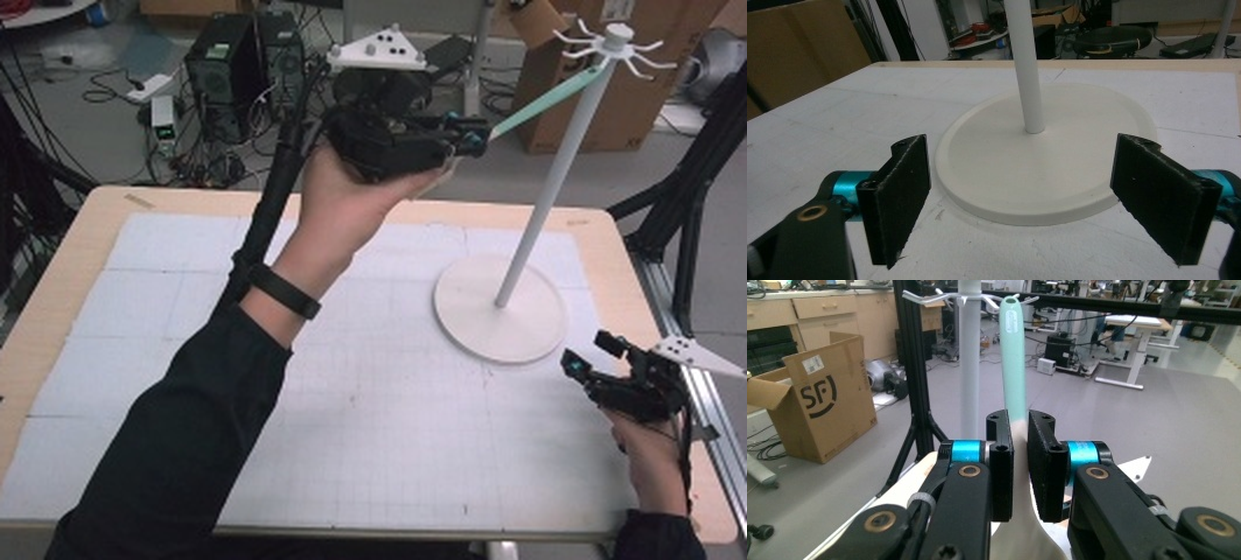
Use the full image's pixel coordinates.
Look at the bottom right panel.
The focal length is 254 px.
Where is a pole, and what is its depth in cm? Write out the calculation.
Pixel: (970, 361)
Edge pixels: (959, 359), (979, 359)
Span in the image = 979 - 959 = 20 px
Real span ≈ 1.8 cm
Depth = focal length * real span / span in the image = 254 * 1.8 / 20 = 22.9 cm
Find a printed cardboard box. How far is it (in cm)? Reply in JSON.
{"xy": [817, 405], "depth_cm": 142.6}
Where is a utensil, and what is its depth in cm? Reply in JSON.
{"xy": [1012, 354], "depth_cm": 11.4}
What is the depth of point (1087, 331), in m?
2.919
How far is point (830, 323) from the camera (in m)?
2.358
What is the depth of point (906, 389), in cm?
226.9
